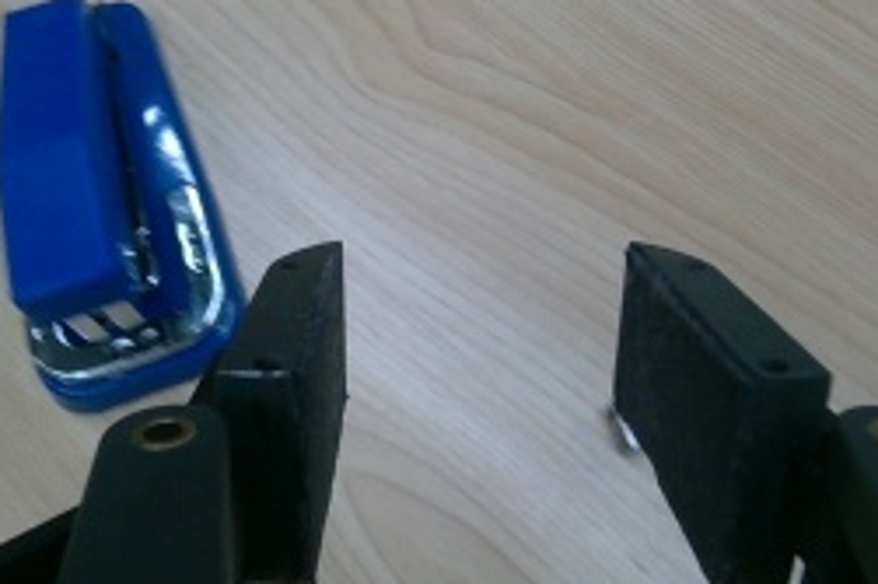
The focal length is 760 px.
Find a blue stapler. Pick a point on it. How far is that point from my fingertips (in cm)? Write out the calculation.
Where the fingertips would meet: pixel (478, 298), depth ≈ 11.2 cm
Blue stapler: pixel (127, 298), depth ≈ 18.7 cm
Ahead = object depth − fingertip depth = 18.7 − 11.2 = 7.5 cm
Right of the fingertips ≈ -8.0 cm
Down from the fingertips ≈ 0.4 cm
Total distance = √(ahead² + right² + down²) = √(7.5² + (-8.0)² + 0.4²) = 11.0 cm
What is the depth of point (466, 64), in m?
0.250
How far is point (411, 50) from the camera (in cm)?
25.4
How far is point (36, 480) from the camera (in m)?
0.197
